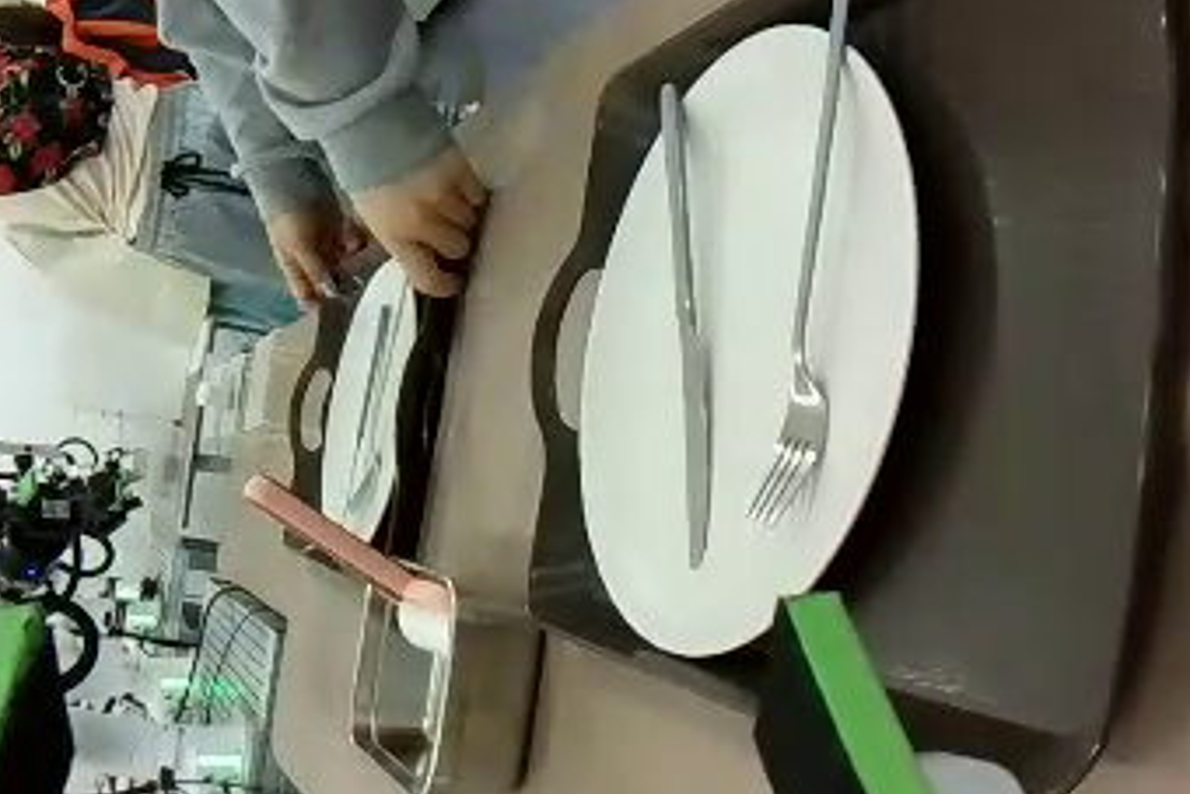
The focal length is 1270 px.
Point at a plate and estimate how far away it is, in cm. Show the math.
Position in the image: (754, 110)
Opposite edges: (687, 656), (812, 28)
Apparent size = sqrt((812 - 687)^2 + (656 - 28)^2) = 640 px
True size: about 25.4 cm
Depth = focal length * true size / apparent size = 1270 * 25.4 / 640 = 50.4 cm
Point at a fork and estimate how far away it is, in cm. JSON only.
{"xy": [799, 445], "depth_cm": 45.1}
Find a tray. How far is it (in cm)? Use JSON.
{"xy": [1016, 22], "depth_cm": 38.8}
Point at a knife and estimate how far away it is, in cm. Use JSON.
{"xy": [673, 120], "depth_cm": 57.5}
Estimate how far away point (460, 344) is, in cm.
91.8
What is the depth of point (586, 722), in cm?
60.4
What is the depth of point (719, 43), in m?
0.564
